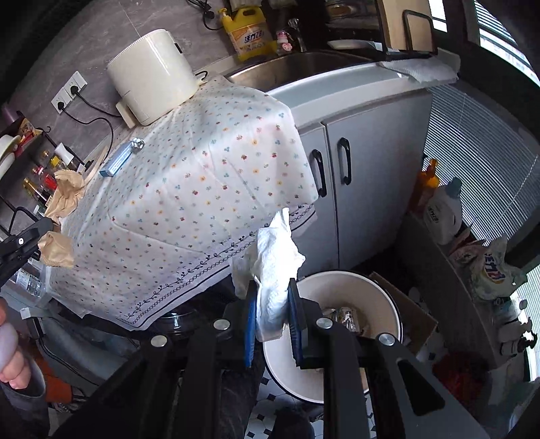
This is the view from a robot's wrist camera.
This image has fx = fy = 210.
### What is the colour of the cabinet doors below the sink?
Light grey.

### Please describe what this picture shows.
The picture shows a robotic gripper holding a crumpled white item above a round white bin in a cluttered kitchen area, with a sink, cabinets and a cloth-covered table nearby.

### which one is more distant the floor at (272, 391) or the trash bin at (381, 309)
the floor

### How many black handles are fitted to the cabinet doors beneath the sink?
There are two black handles on the cabinet doors.

### The spot at (273, 256) and the spot at pixel (355, 326): which of them is farther from the lens?
the spot at pixel (355, 326)

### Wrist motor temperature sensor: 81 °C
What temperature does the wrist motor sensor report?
The wrist motor sensor reports a temperature of 81 °C.

### Can you tell how far the spot at pixel (216, 248) is from the camera? Measure in meters.
0.416 metres

### Is the spot at pixel (213, 182) in front of the spot at pixel (301, 197), as seen from the camera?
yes

